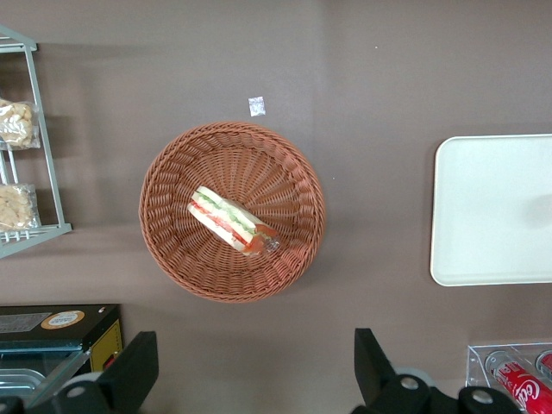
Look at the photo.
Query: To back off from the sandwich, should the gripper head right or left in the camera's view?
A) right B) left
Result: A)
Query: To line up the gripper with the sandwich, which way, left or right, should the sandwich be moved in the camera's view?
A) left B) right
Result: B)
